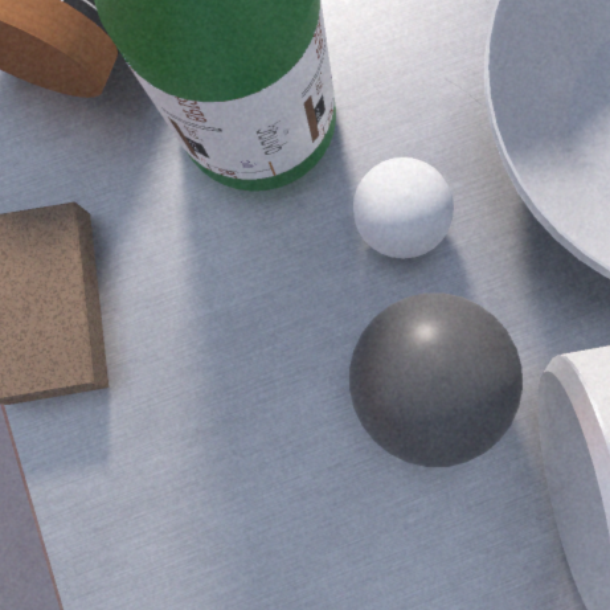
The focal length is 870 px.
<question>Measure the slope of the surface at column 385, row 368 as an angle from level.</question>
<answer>about 36 degrees</answer>
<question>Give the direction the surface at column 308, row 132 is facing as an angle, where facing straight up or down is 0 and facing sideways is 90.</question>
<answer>about 90 degrees</answer>
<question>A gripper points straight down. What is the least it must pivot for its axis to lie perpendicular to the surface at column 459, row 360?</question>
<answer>about 12 degrees</answer>
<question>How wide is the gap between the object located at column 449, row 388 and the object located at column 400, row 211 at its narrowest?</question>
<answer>about 0.7 inches</answer>
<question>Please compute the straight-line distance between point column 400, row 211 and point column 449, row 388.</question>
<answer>about 2.6 inches</answer>
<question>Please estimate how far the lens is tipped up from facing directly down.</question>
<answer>about 11 degrees</answer>
